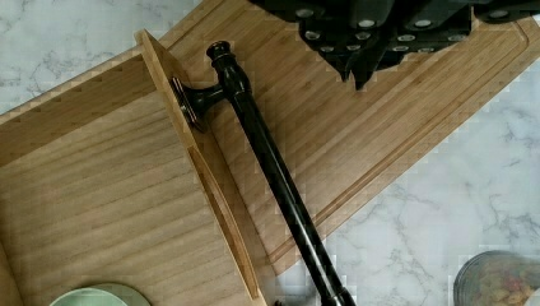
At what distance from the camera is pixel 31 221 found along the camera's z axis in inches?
17.18

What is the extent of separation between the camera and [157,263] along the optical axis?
0.421 metres

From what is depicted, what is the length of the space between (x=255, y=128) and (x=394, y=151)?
0.529 ft

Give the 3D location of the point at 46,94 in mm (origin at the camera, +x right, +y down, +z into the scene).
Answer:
(-211, -50, 363)

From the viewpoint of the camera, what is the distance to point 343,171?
0.429 meters

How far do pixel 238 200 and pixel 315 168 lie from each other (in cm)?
9.1

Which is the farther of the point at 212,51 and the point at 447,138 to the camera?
the point at 447,138

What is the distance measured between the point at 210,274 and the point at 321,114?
21.0 cm

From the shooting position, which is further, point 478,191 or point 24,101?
point 24,101

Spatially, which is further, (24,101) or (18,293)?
(24,101)

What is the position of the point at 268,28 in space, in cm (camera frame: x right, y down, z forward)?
(-0.9, -13.7, 45.0)

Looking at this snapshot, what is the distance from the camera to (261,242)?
42.7 cm

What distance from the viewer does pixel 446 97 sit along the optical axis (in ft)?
1.404

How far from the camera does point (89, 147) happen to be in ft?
1.433

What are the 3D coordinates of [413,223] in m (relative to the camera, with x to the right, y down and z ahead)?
(0.149, 0.082, 0.429)

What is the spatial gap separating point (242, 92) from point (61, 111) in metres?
0.183

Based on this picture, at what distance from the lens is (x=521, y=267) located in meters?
0.353

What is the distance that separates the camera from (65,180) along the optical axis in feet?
1.433

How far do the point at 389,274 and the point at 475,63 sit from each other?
0.815ft

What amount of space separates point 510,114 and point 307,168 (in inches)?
8.96

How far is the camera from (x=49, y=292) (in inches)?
16.77
